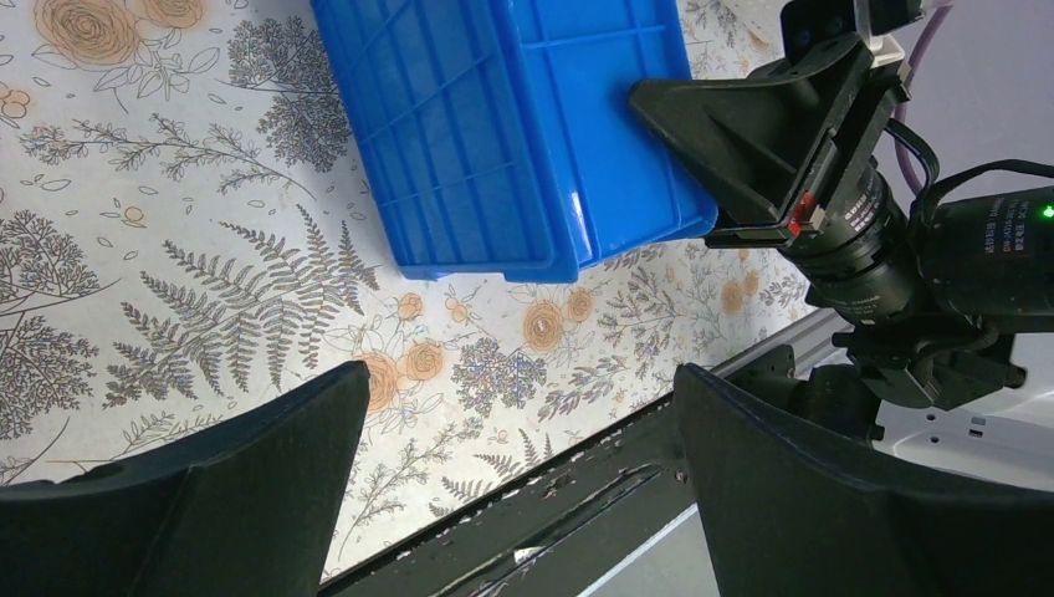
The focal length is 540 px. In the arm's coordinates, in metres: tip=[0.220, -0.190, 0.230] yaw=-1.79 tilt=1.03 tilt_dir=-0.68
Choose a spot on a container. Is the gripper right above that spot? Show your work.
Container: pixel (528, 183)
Spot straight below the gripper: (312, 335)
Gap right in the picture ≈ 0.029 m
Gap up in the picture ≈ 0.063 m
Picture right, in the arm's axes = (cos(yaw), sin(yaw)) = (cos(-1.79), sin(-1.79)) = (-0.217, -0.976)
Picture up, in the arm's axes = (-sin(yaw), cos(yaw)) = (0.976, -0.217)
Move = gap right × picture right + gap up × picture up = 0.029 × (-0.217, -0.976) + 0.063 × (0.976, -0.217) = (0.055, -0.042) m
Goal = tip + move = (0.220, -0.190) + (0.055, -0.042) = (0.275, -0.232) m
Length of the move = √(0.055² + (-0.042)²) = 0.069 m
Lined up (within 0.02 m)? 0.069 ≥ 0.02, so no
